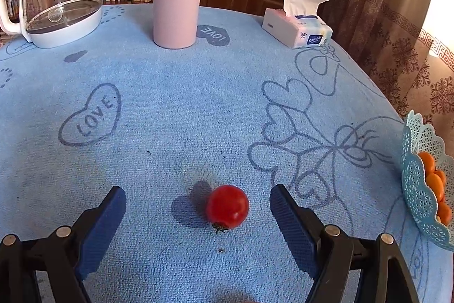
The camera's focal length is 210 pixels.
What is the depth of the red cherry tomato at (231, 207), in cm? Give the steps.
Physical size ~ 2.8 cm
Endpoints: (205, 207), (249, 207)
Size in pixels = 249 - 205 = 44 px
Depth = focal length * physical size / size in pixels = 210 * 2.8 / 44 = 13.4 cm
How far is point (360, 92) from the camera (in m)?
0.273
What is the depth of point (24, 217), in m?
0.111
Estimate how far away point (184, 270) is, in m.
0.113
